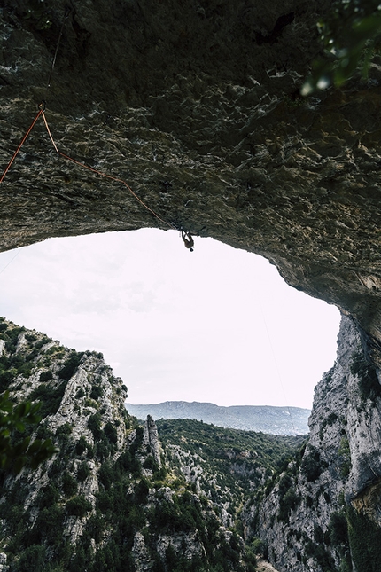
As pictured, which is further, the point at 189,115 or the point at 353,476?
the point at 353,476

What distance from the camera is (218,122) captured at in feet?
21.2

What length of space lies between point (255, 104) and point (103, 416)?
4169 centimetres

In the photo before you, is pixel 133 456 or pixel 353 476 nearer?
pixel 353 476

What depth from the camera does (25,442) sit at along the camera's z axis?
2301 millimetres

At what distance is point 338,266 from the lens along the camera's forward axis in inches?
489

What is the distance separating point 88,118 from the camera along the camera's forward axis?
6.27 m

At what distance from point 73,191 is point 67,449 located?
108ft

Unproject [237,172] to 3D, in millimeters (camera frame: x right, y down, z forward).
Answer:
(1299, -3107, 7824)

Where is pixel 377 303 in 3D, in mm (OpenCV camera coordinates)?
(9996, 950, 15305)

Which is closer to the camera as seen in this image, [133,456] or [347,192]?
[347,192]

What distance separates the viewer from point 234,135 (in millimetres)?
6762

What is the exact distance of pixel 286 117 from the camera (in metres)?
6.21

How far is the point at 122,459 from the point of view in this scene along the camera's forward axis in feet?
119

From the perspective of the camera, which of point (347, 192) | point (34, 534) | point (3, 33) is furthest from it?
point (34, 534)

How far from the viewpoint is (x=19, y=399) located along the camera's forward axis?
35.2 meters

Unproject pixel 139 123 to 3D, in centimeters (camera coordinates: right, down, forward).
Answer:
(-116, -368, 648)

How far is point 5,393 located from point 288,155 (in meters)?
7.37

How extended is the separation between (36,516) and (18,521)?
59.8 inches

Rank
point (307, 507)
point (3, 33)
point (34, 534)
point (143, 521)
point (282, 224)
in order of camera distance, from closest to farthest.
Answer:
point (3, 33) → point (282, 224) → point (34, 534) → point (143, 521) → point (307, 507)

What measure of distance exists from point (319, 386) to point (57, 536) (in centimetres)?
4627

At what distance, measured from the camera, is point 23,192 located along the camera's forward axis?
8.58m

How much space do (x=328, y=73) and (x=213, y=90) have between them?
4529mm
